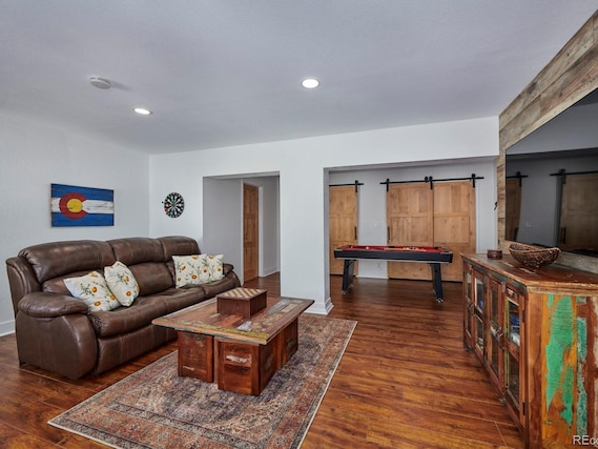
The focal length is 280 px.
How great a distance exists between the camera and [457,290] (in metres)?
4.89

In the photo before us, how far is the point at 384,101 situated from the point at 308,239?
6.67 ft

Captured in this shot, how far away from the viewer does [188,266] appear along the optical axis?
3.81 metres

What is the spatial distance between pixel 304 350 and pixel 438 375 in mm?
1179

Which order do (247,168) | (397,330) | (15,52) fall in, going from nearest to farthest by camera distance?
(15,52) → (397,330) → (247,168)

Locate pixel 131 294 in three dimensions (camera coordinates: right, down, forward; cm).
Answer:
(-172, 72, 289)

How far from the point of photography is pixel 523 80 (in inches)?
90.7

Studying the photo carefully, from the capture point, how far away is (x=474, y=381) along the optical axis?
7.07 feet

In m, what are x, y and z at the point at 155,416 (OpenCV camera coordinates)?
(-0.92, 1.24, 1.80)

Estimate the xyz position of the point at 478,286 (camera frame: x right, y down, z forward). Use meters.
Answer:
(1.48, 0.51, 2.25)

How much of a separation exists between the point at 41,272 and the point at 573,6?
14.4ft

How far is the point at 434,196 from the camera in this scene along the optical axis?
5.60 m

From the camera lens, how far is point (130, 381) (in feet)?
7.31

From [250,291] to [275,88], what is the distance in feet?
6.08

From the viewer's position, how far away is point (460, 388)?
2072 mm

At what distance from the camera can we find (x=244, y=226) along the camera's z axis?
19.6ft

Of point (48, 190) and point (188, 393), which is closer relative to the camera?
point (188, 393)

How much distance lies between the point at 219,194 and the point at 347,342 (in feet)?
11.5

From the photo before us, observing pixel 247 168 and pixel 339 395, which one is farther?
pixel 247 168

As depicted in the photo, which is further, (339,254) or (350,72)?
(339,254)

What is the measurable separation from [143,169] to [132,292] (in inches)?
111

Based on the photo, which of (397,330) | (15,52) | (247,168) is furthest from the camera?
(247,168)

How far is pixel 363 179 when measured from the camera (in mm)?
6138
